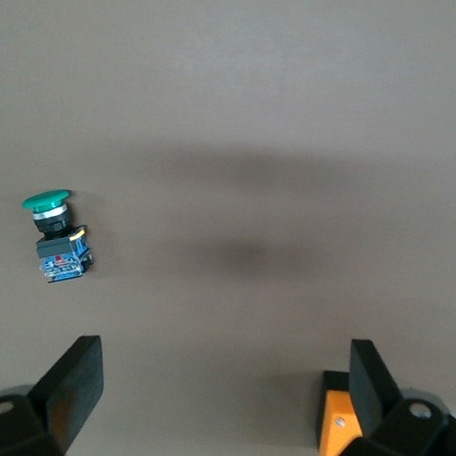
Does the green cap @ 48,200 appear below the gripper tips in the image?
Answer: No.
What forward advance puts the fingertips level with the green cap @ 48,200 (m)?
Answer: 0.199 m.
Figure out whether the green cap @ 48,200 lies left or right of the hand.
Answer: Left.
